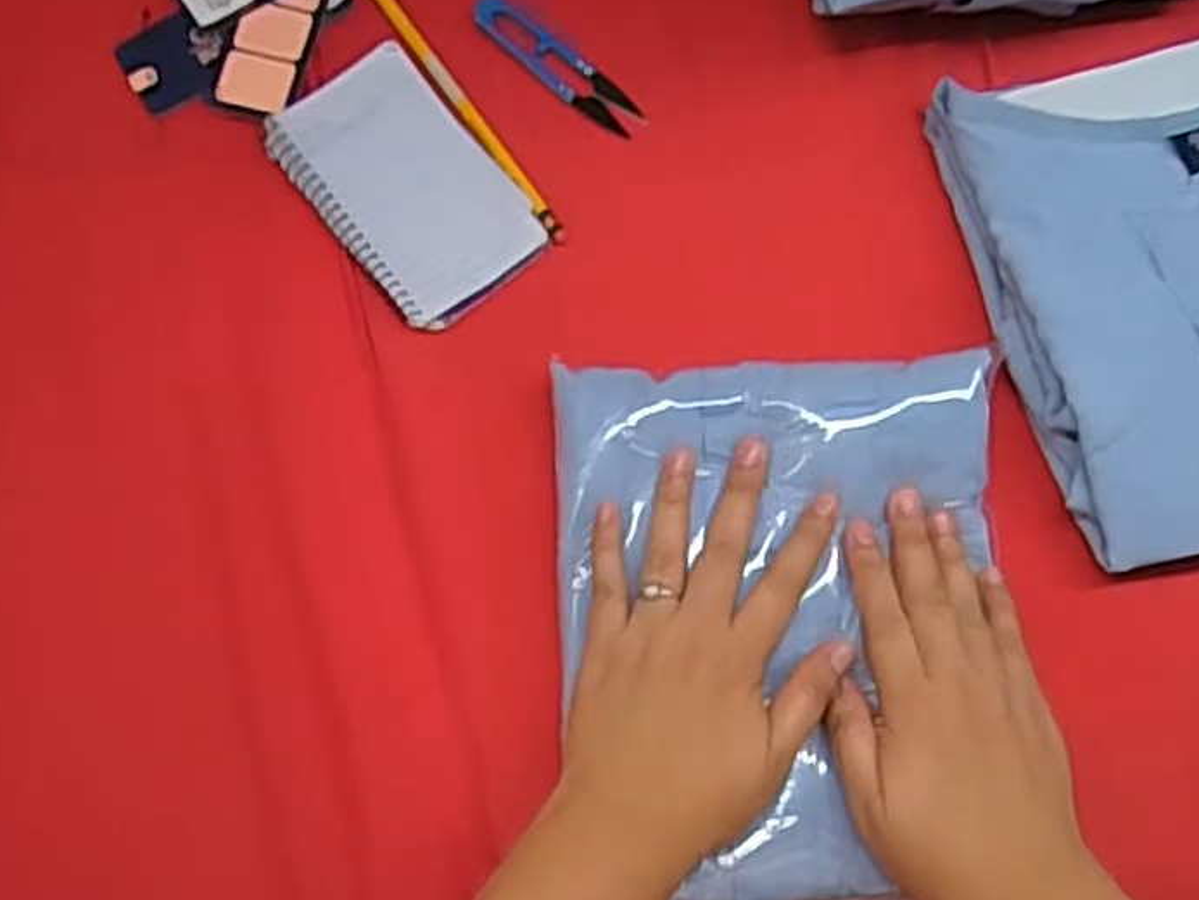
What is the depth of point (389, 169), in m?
0.552
